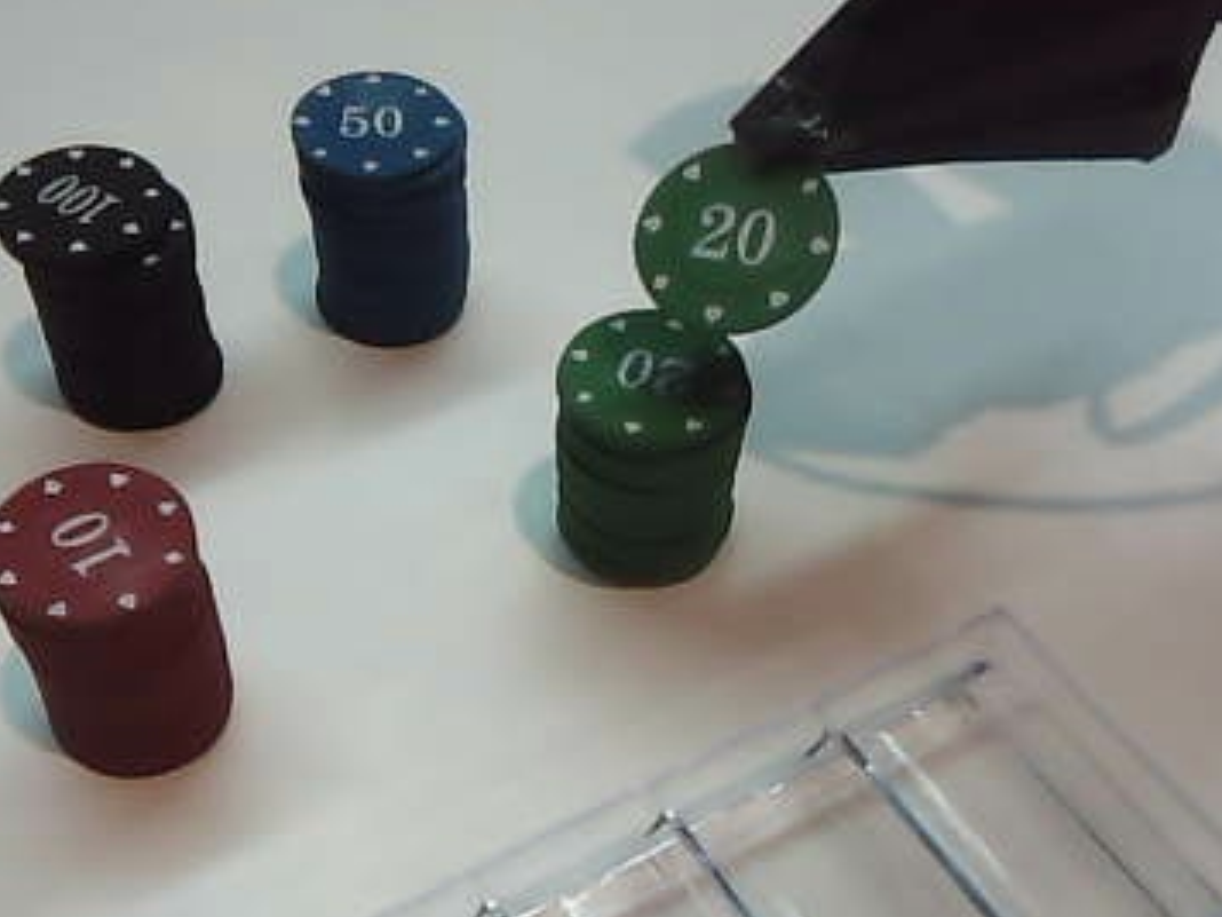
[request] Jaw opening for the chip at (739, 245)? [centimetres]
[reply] 3.7 centimeters
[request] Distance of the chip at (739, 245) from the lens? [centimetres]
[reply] 30.1 centimeters
